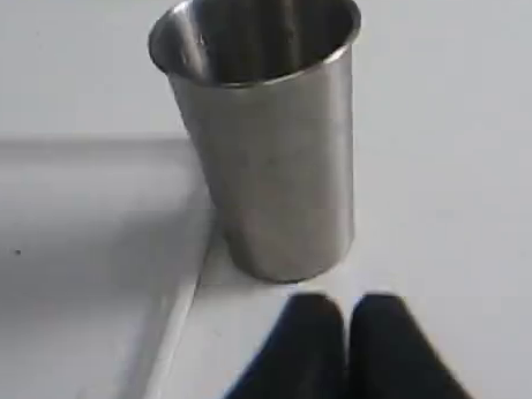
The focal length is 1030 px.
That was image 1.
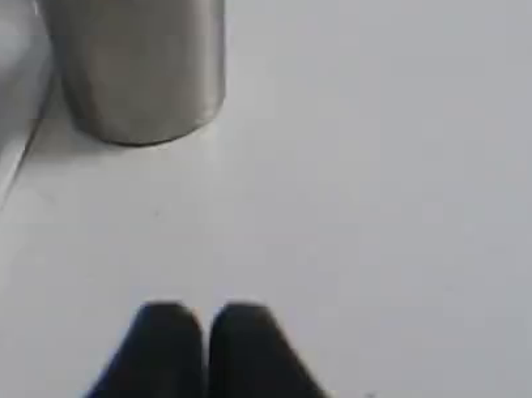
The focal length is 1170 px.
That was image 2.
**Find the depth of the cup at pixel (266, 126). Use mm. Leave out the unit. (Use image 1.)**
417

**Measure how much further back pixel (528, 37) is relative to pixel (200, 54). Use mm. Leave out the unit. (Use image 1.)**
155

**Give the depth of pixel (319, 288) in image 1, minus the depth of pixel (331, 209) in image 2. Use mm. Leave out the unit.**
81

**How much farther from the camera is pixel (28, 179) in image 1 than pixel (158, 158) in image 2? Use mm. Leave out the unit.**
148

